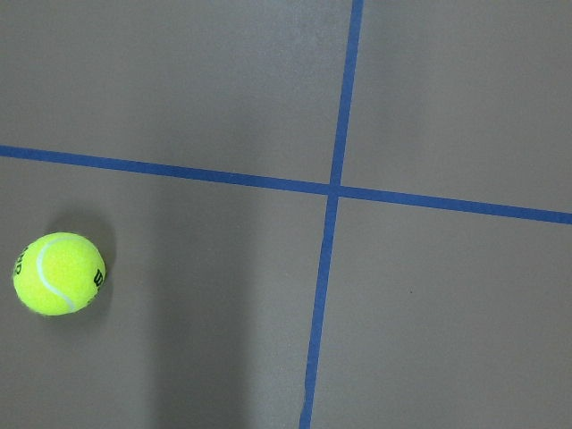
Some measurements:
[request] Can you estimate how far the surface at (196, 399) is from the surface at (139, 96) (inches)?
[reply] 11.3 in
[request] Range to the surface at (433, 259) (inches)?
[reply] 14.9 in
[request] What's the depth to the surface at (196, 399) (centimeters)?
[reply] 38.1 cm
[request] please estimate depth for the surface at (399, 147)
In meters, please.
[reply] 0.378 m
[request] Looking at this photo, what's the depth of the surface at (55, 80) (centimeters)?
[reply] 38.3 cm
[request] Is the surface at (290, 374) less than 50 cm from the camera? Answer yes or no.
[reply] yes
